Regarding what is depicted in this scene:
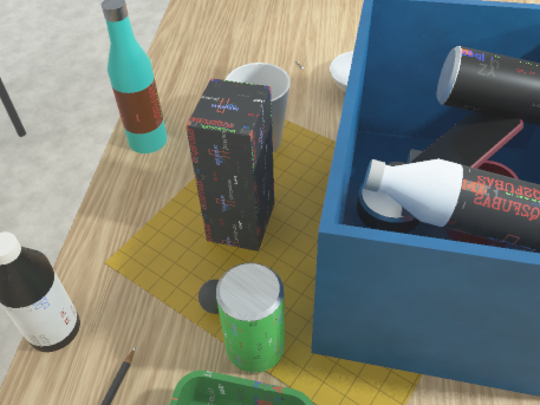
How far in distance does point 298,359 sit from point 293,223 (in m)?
0.191

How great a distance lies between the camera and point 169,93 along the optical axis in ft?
3.120

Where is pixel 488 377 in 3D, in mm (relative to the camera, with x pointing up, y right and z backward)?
(-178, 223, -599)

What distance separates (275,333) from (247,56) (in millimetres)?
585

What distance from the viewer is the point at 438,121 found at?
2.719 feet

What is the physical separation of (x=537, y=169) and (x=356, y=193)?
0.771 feet

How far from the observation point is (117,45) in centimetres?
73.2

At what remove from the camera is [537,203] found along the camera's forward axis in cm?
53.2

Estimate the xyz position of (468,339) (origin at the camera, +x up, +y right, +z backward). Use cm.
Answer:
(-12.9, 18.7, -55.2)

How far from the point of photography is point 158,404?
2.001 ft

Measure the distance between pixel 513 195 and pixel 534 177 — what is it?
274 mm

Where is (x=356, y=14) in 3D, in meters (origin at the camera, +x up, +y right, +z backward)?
(0.352, 0.161, -1.087)

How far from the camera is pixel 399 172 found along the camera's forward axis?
55.4 cm

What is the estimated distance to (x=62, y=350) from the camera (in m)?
0.653

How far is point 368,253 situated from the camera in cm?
48.4

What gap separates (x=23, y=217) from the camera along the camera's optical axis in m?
1.698
